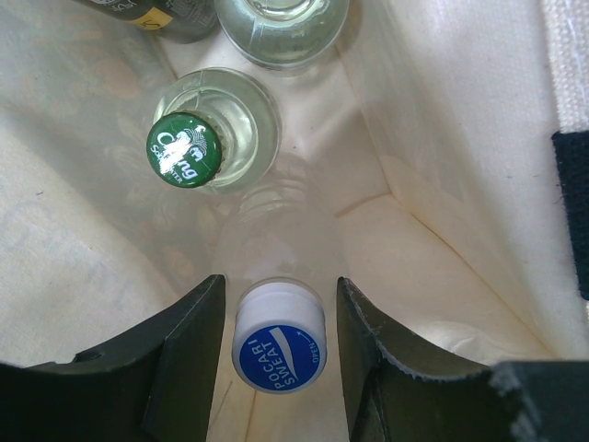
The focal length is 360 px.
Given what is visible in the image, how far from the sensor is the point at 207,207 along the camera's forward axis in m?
0.24

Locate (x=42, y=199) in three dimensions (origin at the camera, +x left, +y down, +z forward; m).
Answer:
(0.101, -0.010, 0.139)

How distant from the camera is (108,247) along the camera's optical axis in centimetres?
15.3

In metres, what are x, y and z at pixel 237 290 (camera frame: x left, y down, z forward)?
(0.022, 0.024, 0.127)

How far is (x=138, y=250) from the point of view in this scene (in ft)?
0.55

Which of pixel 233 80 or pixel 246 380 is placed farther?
pixel 233 80

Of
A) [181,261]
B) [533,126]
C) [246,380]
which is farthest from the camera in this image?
[181,261]

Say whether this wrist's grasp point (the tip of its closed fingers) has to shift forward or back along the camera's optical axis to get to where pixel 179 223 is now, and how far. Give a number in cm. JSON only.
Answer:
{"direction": "forward", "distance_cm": 6.1}

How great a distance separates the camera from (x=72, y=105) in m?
0.18

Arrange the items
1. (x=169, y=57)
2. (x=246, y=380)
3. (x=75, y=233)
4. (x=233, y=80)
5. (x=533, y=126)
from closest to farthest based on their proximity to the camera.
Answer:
1. (x=533, y=126)
2. (x=246, y=380)
3. (x=75, y=233)
4. (x=233, y=80)
5. (x=169, y=57)

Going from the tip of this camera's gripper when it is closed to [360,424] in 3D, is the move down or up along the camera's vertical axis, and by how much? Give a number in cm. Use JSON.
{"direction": "down", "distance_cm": 2.4}

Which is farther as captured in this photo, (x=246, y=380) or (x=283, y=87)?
(x=283, y=87)

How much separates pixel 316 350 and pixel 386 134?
178 mm

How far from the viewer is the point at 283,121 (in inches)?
11.09

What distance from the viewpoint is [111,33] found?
0.22 meters

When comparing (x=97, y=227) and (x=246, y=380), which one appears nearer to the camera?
(x=246, y=380)

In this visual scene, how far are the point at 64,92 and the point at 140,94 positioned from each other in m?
0.06

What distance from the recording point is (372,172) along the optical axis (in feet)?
0.96

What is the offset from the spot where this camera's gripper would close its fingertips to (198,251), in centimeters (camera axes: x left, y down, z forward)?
(5.2, -0.8, 6.2)

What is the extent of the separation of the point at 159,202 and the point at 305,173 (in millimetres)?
118

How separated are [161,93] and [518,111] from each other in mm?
236

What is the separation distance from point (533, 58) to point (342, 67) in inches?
8.49

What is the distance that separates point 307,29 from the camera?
15.2 cm

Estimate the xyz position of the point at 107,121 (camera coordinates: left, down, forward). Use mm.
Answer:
(108, -57, 199)

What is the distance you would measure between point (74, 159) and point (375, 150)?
207 millimetres

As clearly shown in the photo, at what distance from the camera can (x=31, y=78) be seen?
0.16 m

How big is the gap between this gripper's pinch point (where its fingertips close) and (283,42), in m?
0.10
